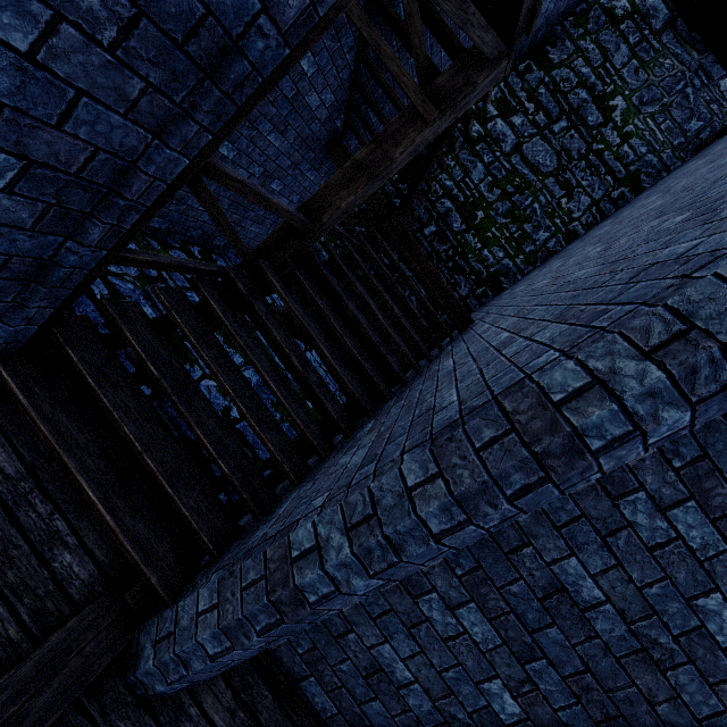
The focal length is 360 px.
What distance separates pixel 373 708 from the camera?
283 cm

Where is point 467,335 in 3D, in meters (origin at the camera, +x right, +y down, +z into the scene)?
(1.45, -0.39, 5.06)

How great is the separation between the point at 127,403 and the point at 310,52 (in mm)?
4614

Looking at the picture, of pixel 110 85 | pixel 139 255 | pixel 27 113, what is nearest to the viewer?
pixel 27 113

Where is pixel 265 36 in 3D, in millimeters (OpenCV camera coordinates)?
(-443, -1473, 1640)

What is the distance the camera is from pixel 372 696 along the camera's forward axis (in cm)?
282

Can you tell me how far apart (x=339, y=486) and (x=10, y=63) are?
2249mm

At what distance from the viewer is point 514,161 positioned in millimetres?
8438

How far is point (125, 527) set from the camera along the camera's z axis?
2393 mm

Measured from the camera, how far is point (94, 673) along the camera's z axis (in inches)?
81.0

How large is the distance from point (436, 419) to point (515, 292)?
4930 mm

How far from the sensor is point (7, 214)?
5.39ft

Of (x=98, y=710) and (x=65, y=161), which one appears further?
(x=98, y=710)

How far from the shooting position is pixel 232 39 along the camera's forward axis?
5.25 ft

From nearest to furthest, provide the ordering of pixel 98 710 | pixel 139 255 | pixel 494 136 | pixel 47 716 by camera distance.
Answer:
pixel 47 716, pixel 98 710, pixel 139 255, pixel 494 136

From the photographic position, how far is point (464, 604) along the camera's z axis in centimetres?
254

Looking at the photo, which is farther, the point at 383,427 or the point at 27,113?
the point at 383,427

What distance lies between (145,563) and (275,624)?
3.51 ft

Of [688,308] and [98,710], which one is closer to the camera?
[688,308]

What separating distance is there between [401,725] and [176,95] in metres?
4.33

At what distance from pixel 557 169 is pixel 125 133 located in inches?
363

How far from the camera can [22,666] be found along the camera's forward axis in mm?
1856

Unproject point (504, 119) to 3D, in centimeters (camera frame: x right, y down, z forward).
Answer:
(325, -560, 835)
